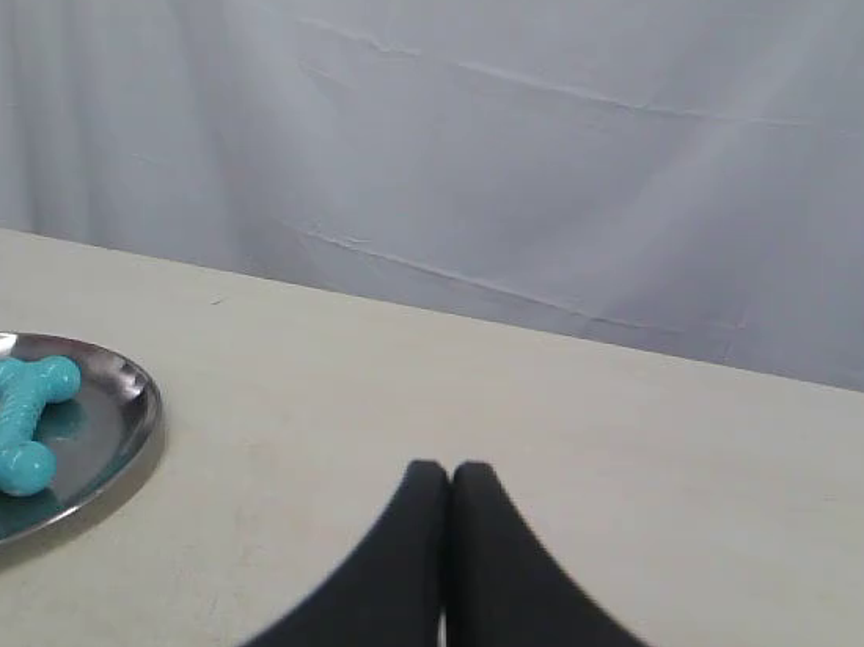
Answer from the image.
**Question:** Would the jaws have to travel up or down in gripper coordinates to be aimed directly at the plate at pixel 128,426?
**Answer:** Go down.

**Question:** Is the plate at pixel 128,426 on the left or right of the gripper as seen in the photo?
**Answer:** Going by the photo, left.

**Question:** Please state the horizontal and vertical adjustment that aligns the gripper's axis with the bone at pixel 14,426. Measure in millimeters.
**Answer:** Go 246 mm to the left and 147 mm down.

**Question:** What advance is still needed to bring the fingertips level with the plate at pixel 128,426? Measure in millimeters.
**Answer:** About 351 mm along the axis.

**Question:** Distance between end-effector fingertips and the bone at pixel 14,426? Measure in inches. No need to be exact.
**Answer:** It measures 17 in.

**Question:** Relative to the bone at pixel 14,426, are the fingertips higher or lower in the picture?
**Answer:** The fingertips are lower in the picture.

